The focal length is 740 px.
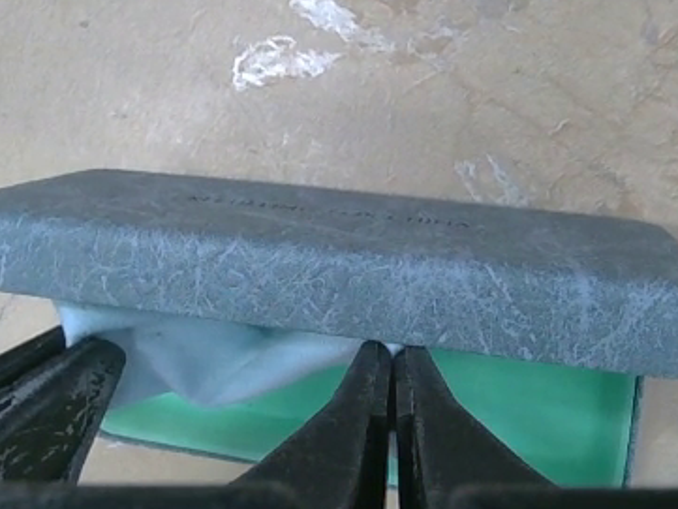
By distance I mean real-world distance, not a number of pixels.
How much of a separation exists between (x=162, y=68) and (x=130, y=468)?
5.16 inches

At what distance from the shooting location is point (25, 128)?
0.25m

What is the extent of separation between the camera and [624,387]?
203 mm

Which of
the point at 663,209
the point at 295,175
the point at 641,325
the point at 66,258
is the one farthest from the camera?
the point at 295,175

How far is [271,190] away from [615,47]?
0.335 feet

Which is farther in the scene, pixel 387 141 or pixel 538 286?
pixel 387 141

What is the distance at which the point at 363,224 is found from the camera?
160 mm

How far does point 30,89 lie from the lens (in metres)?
0.25

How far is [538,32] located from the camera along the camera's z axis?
0.671 ft

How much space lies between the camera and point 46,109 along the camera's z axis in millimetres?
247

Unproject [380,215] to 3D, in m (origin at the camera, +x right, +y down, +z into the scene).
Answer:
(0.010, -0.009, 0.171)

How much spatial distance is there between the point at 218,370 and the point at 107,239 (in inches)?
1.62

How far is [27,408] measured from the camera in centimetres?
14.8

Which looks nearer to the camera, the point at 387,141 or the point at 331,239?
the point at 331,239

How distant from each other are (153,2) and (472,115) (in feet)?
0.34

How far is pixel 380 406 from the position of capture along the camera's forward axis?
0.11m

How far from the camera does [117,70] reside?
0.783ft

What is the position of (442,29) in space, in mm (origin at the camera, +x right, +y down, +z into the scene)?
(30, -64, 211)

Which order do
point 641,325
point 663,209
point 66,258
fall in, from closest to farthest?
point 641,325, point 66,258, point 663,209

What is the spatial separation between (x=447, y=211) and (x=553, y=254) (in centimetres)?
4.5

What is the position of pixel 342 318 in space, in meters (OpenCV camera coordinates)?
(0.001, 0.012, 0.139)

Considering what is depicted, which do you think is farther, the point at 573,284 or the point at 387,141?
the point at 387,141

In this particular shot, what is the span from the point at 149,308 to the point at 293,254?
3.3cm
